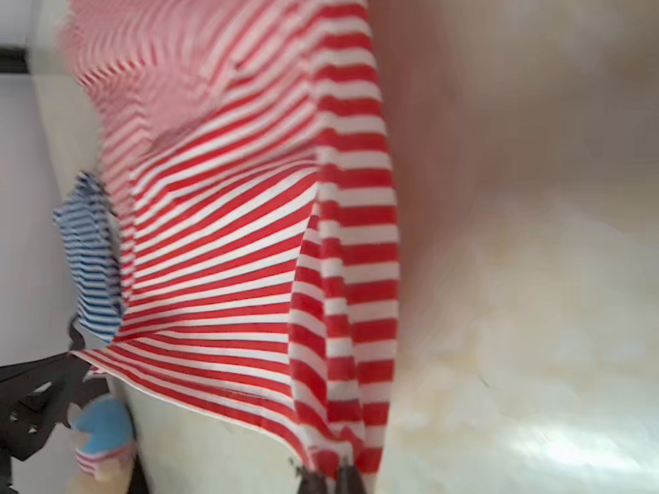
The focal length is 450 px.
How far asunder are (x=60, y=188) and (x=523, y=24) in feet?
2.410

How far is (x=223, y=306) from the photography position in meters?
0.256

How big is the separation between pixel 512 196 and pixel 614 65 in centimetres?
4.1

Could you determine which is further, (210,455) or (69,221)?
(69,221)

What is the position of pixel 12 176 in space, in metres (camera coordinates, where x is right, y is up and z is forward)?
(-0.508, 0.106, 0.720)

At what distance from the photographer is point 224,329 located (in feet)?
0.853

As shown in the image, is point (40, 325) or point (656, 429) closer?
point (656, 429)

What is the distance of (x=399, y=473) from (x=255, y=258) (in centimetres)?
11.7

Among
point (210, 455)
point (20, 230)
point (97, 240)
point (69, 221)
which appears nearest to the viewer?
point (210, 455)

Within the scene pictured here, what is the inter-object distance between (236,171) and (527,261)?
0.464 feet

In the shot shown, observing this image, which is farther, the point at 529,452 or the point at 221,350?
the point at 221,350

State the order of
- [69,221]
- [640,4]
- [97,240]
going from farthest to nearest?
[69,221], [97,240], [640,4]

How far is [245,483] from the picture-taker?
0.354 meters

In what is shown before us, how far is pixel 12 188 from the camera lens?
2.352 feet

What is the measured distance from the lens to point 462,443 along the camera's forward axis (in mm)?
173

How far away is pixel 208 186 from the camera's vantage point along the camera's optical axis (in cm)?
24.3

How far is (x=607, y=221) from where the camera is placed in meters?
0.118

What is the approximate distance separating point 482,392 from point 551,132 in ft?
0.288

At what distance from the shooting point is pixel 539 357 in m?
0.141

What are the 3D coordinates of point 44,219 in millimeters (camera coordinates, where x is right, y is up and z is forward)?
(-468, 43, 737)

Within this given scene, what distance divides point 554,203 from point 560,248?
1.2 cm

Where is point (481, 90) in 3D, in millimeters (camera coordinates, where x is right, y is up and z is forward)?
(47, 45, 136)

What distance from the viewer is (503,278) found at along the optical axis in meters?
0.145
